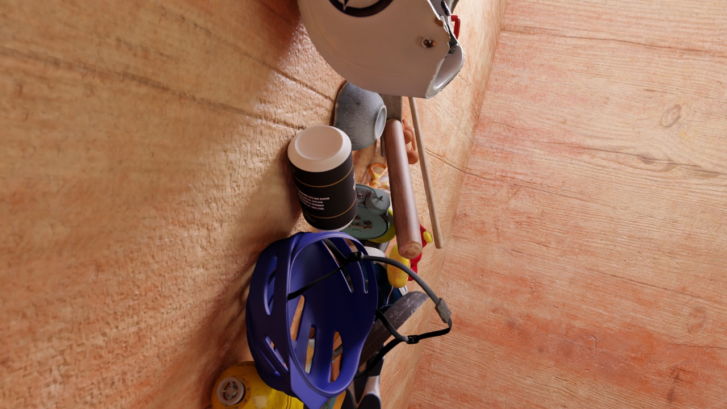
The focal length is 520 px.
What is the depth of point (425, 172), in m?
0.90
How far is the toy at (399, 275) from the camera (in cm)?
90.1
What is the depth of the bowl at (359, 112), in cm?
73.2
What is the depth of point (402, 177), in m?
0.79
